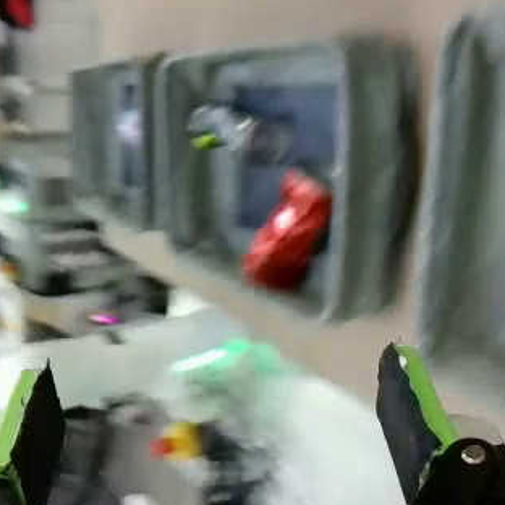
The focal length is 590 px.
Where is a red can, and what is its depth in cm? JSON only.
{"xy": [285, 232], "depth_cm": 51.8}
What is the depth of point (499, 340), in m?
0.360
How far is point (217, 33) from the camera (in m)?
0.675
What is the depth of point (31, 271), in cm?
237.0
